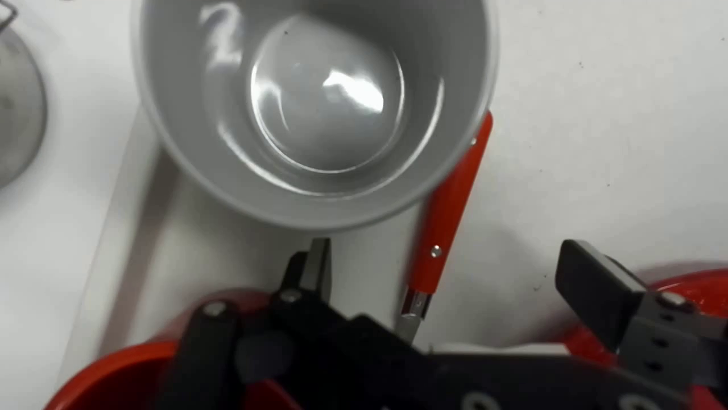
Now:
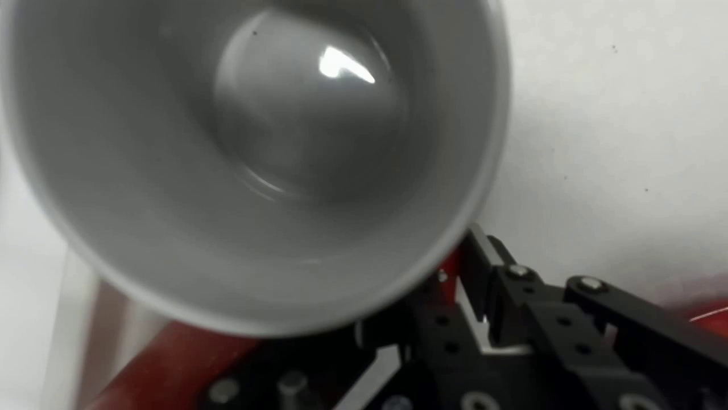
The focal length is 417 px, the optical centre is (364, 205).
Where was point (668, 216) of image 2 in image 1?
[621, 210]
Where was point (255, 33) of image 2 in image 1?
[286, 33]
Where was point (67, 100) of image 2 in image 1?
[168, 49]
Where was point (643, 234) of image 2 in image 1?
[601, 225]
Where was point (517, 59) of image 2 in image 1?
[501, 71]
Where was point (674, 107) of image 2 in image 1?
[626, 119]
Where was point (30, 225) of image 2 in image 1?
[69, 184]
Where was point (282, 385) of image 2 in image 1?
on the gripper
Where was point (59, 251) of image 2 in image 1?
[92, 209]
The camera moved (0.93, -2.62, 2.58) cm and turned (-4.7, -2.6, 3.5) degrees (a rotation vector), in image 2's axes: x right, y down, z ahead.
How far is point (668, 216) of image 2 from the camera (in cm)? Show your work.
In image 1: (621, 210)
Lens distortion: small
Corrected for the turn = (621, 210) rotated by (4.7, 2.6, -3.5) degrees = (648, 159)
Shift in y = 159 − 216 = -57 px
Pixels from centre = 159 − 205 = -46 px
Depth = (focal length × move down − pixels from centre × move ahead) / shift = (417 × (-2.62) − (-46) × 2.58) / (-57) = (-1092.54 − (-118.68)) / (-57) = -973.86 / (-57) = 17.1 cm
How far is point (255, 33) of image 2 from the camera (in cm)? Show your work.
In image 1: (286, 33)
Lens distortion: small
Corrected for the turn = (286, 33) rotated by (4.7, 2.6, -3.5) degrees = (291, -2)
Shift in x = 291 − 255 = 36 px
Pixels from centre = 291 − 364 = -73 px
Depth = (focal length × move right − pixels from centre × move ahead) / shift = (417 × 0.93 − (-73) × 2.58) / 36 = (387.81 − (-188.34)) / 36 = 576.15 / 36 = 16.0 cm
